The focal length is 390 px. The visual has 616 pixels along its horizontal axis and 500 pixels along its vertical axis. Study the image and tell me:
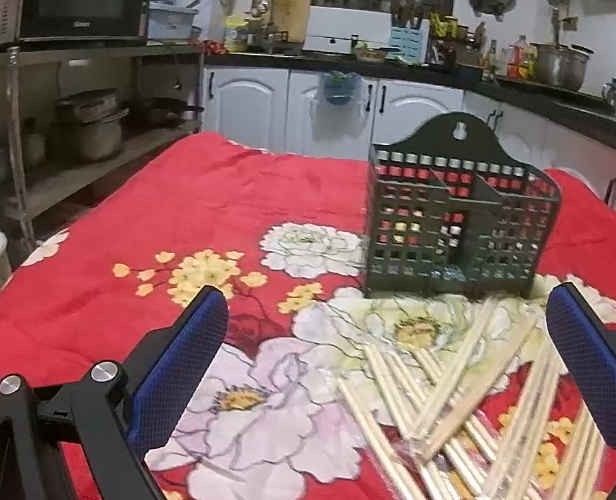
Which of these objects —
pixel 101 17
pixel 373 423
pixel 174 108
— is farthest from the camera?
pixel 174 108

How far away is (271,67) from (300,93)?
7.42 inches

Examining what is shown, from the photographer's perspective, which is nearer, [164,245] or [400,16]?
[164,245]

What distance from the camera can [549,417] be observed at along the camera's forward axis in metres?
0.21

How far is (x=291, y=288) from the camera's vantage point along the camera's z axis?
350 mm

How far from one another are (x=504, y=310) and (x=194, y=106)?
160.0cm

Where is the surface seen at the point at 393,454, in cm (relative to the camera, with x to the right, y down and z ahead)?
(4.2, 11.9, 19.6)

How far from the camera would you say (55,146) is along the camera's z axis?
1.05m

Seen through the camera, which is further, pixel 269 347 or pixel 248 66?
pixel 248 66

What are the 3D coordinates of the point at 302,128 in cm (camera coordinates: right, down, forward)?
(-3.7, -56.1, 175.4)

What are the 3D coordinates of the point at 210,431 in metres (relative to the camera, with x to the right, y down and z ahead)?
(-0.061, 0.108, 0.208)

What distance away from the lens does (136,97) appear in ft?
5.62

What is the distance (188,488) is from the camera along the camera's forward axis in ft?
0.57

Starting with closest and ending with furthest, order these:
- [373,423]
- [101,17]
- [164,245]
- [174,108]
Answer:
[373,423], [164,245], [101,17], [174,108]

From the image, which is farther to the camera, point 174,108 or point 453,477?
point 174,108

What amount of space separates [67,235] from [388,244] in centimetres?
34.6

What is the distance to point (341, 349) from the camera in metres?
0.28

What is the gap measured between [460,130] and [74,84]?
151.8 cm

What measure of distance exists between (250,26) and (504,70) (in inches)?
57.40

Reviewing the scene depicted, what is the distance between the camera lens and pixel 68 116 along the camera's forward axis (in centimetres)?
98.4

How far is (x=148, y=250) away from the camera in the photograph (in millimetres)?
380

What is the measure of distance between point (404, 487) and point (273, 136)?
5.755ft

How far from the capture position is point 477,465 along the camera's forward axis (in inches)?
7.38
